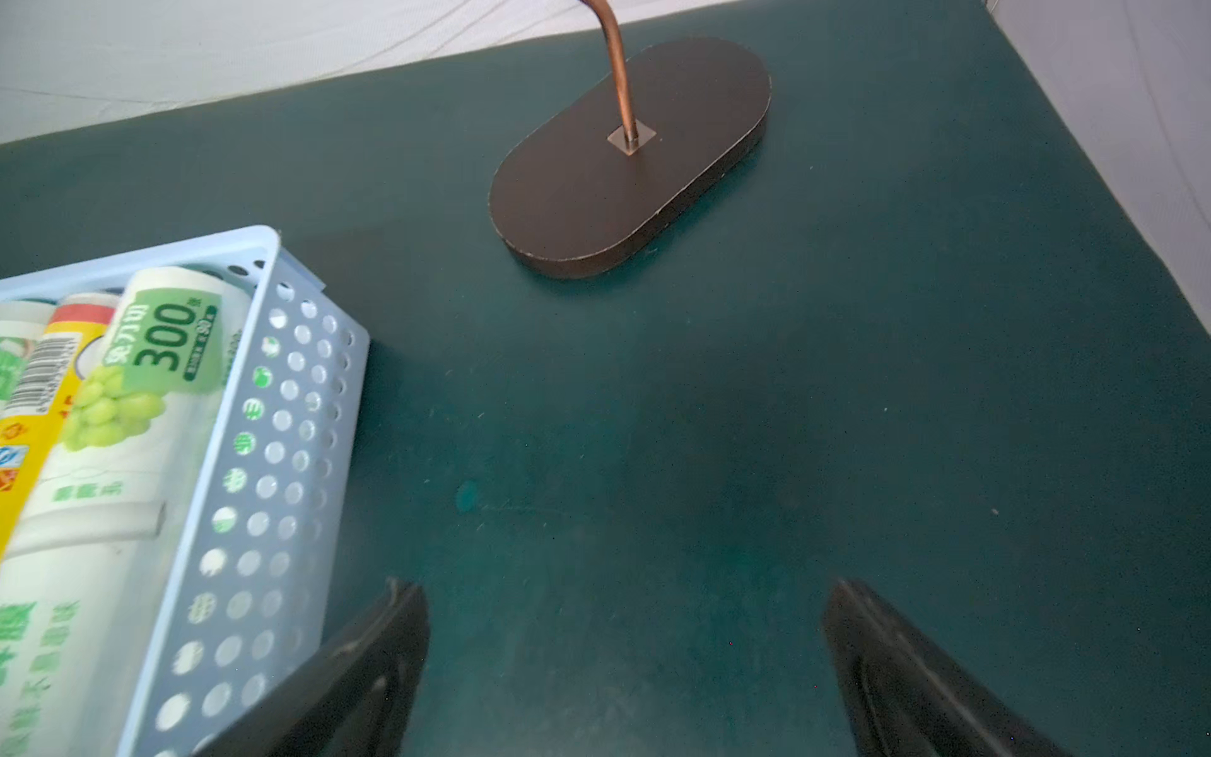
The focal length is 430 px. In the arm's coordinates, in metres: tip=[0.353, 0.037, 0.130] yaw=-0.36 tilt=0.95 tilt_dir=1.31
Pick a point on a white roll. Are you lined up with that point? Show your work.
White roll: pixel (118, 458)
Going straight down, the gripper lands at: (663, 612)
Error right in the image ≈ -0.215 m
Error up in the image ≈ 0.049 m
Image right, in the arm's axes = (cos(yaw), sin(yaw)) = (cos(-0.36), sin(-0.36)) = (0.936, -0.352)
Image up, in the arm's axes = (-sin(yaw), cos(yaw)) = (0.352, 0.936)
Move = error right * image right + error up * image up = -0.215 * (0.936, -0.352) + 0.049 * (0.352, 0.936) = (-0.184, 0.122) m
Target = tip + move = (0.353, 0.037) + (-0.184, 0.122) = (0.169, 0.159) m
Length of the move = sqrt((-0.184)^2 + 0.122^2) = 0.221 m
Lined up (within 0.02 m)? 0.221 >= 0.02, so no
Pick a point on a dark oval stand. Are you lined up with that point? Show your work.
Dark oval stand: pixel (629, 156)
Going straight down, the gripper lands at: (663, 612)
Error right in the image ≈ -0.011 m
Error up in the image ≈ 0.262 m
Image right, in the arm's axes = (cos(yaw), sin(yaw)) = (cos(-0.36), sin(-0.36)) = (0.936, -0.352)
Image up, in the arm's axes = (-sin(yaw), cos(yaw)) = (0.352, 0.936)
Move = error right * image right + error up * image up = -0.011 * (0.936, -0.352) + 0.262 * (0.352, 0.936) = (0.082, 0.249) m
Target = tip + move = (0.353, 0.037) + (0.082, 0.249) = (0.435, 0.286) m
Length of the move = sqrt(0.082^2 + 0.249^2) = 0.262 m
Lined up (within 0.02 m)? 0.262 >= 0.02, so no
